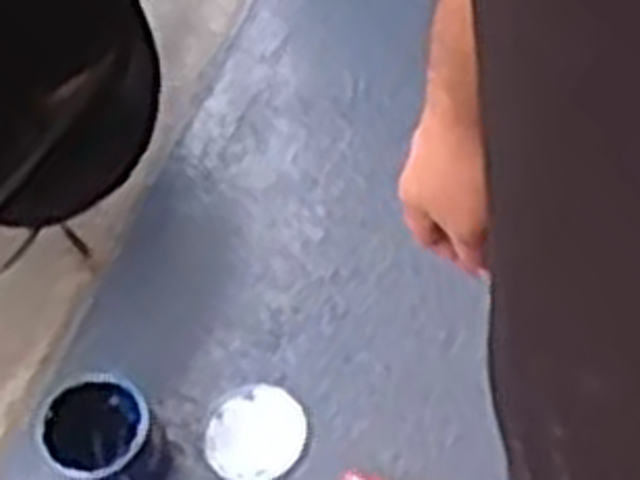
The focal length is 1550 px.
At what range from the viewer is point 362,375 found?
1.569m

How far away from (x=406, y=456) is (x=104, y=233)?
41.9 centimetres

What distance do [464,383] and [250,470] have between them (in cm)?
22.6

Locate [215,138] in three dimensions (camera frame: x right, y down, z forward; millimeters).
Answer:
(-114, -112, 1724)

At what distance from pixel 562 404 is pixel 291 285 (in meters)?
1.241

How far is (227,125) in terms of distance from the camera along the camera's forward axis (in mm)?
1728

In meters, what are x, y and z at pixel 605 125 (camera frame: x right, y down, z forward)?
(0.060, -0.024, 0.322)

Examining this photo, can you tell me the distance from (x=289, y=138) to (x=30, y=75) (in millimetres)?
332

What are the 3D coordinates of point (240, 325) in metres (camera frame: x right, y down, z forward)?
(-0.081, 0.087, 1.606)

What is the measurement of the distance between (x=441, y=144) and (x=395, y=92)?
99.4 centimetres

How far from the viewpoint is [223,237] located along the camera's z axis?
165.8 centimetres

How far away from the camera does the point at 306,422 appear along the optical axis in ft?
5.098

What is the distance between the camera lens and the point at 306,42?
173.9 cm

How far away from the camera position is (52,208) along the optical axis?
5.047 ft

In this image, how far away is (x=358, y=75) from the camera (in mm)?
1728

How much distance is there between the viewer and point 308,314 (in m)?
1.611

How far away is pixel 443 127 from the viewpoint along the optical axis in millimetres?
727

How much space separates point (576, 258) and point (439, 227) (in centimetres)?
44.8
